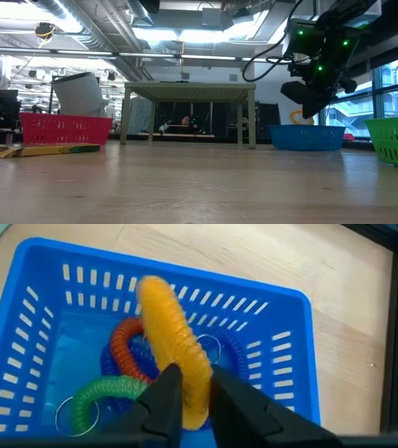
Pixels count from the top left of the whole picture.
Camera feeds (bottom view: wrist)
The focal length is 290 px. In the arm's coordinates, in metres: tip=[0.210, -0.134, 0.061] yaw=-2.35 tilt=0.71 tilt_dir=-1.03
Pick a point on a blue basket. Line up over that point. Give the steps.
Blue basket: at (65, 347)
Going straight down, the gripper lands at: (198, 377)
Gap right in the image: about -0.060 m
Gap up in the image: about 0.027 m
Image right, in the arm's axes = (cos(yaw), sin(yaw)) = (cos(-2.35), sin(-2.35)) = (-0.703, -0.711)
Image up, in the arm's axes = (-sin(yaw), cos(yaw)) = (0.711, -0.703)
Move = gap right * image right + gap up * image up = -0.060 * (-0.703, -0.711) + 0.027 * (0.711, -0.703) = (0.061, 0.024) m
New position = tip + move = (0.210, -0.134) + (0.061, 0.024) = (0.271, -0.110) m
Length of the move = sqrt(0.061^2 + 0.024^2) = 0.066 m
Lined up to begin with (within 0.02 m)? 0.066 >= 0.02, so no
